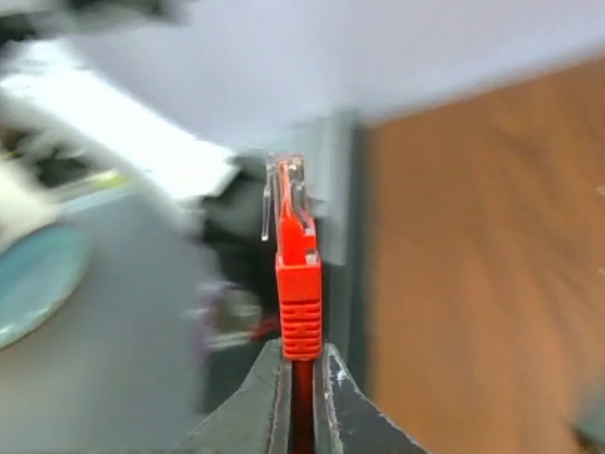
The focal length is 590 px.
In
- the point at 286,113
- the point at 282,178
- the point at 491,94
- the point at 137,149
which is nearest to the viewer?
the point at 282,178

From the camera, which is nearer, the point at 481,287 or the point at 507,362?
the point at 507,362

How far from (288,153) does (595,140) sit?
35.4 centimetres

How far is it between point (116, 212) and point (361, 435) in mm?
796

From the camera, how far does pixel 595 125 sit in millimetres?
568

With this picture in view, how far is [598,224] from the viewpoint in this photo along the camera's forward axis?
48.4cm

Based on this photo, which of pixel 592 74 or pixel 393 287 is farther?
pixel 592 74

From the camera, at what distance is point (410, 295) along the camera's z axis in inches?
20.26

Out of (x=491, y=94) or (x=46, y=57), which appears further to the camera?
(x=491, y=94)

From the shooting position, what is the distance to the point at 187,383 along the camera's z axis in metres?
0.544

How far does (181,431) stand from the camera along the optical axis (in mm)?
506

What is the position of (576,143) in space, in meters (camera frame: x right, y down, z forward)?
(0.262, -0.080, 0.562)

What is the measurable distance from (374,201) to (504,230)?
151 mm

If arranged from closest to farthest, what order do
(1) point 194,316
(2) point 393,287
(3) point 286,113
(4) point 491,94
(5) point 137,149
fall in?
(5) point 137,149 → (2) point 393,287 → (1) point 194,316 → (4) point 491,94 → (3) point 286,113

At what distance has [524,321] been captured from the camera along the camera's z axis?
1.471 feet

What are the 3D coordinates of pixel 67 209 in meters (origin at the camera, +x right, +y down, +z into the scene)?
(-0.356, -0.025, 0.891)

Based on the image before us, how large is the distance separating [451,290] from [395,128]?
0.265 m

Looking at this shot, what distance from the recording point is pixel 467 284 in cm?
49.8

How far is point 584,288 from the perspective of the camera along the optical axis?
1.467 ft

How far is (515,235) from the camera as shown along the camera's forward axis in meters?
0.512

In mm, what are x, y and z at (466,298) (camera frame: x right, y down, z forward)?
(138, 61, 487)

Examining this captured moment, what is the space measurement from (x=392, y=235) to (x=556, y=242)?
0.154 meters

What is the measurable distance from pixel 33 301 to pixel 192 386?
0.309 m
